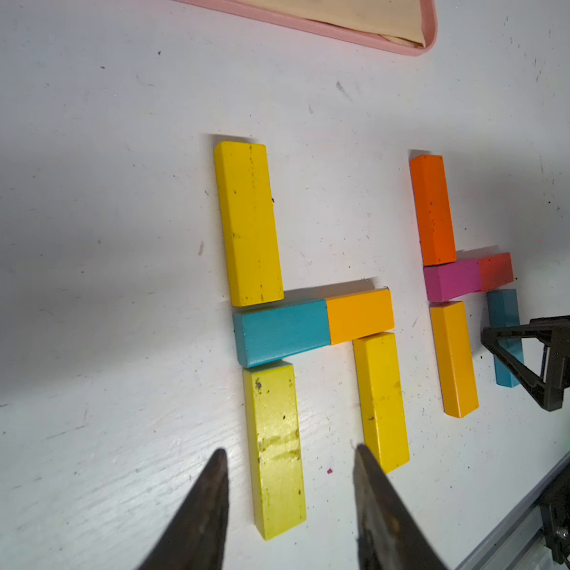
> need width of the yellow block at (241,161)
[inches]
I'd estimate 1.2 inches.
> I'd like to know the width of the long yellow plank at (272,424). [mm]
I'd estimate 31 millimetres.
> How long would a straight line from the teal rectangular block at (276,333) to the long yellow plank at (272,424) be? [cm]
4.9 centimetres
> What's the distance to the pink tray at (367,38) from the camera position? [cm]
I'd say 25.3 centimetres.
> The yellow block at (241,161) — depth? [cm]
Maybe 18.8 centimetres.
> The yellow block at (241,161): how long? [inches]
About 3.5 inches, I think.
